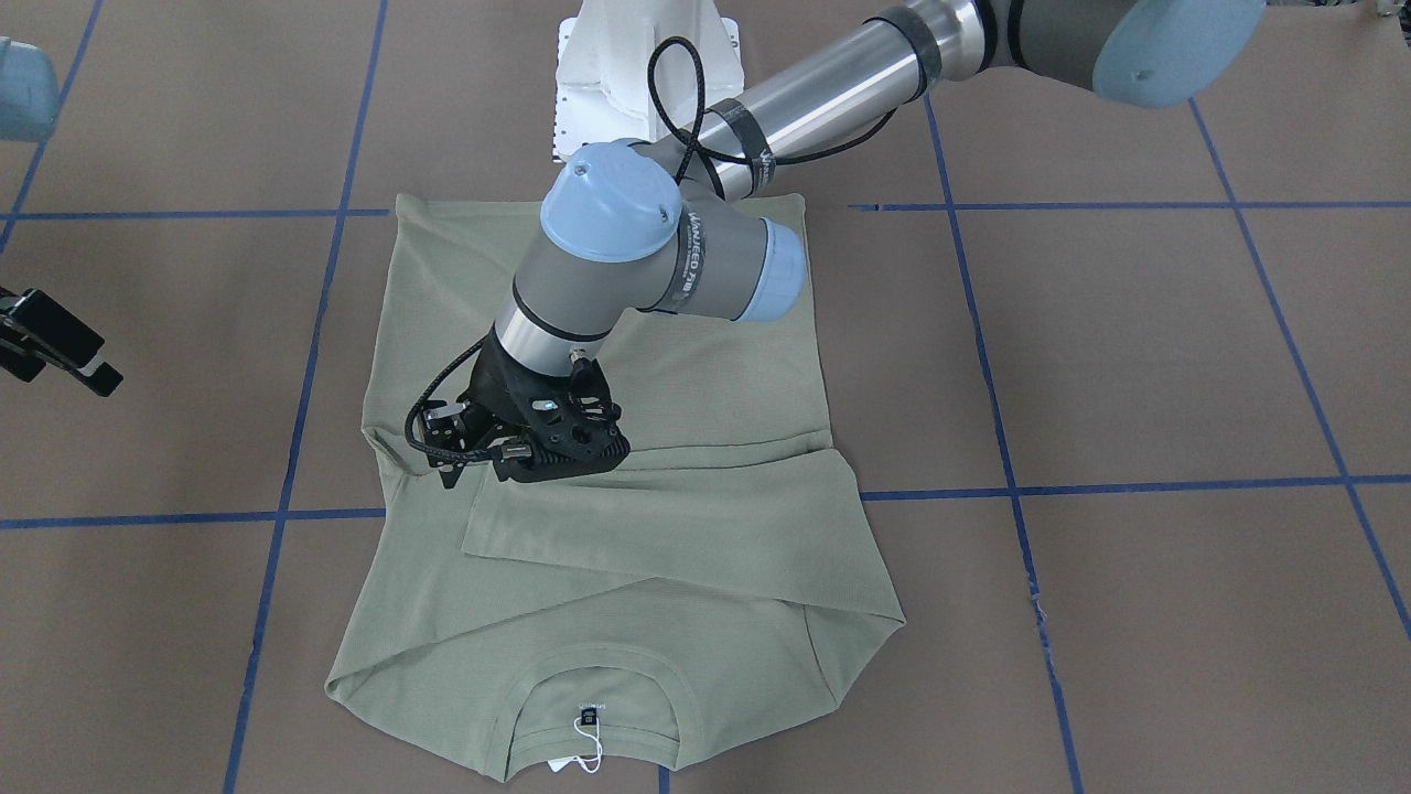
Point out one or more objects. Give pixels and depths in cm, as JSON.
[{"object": "white shirt neck tag", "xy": [586, 723], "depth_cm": 73.7}]
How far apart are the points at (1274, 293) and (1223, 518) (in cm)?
34.3
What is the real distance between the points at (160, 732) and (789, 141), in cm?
79.5
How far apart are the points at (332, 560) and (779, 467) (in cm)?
48.1
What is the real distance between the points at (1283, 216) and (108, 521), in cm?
149.7
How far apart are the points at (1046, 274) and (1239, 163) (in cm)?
37.0
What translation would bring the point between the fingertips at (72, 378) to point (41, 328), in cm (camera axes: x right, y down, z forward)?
5.3, -3.3, -8.9
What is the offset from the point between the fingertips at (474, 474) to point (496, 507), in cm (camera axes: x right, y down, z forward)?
-2.0, 4.9, 14.3
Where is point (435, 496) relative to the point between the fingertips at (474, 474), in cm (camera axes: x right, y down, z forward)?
-8.5, 3.7, 14.4
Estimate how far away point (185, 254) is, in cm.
93.9
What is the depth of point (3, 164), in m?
0.972
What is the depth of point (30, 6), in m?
1.080
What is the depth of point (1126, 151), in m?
1.077
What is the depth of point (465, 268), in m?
0.947
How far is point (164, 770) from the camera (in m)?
0.706
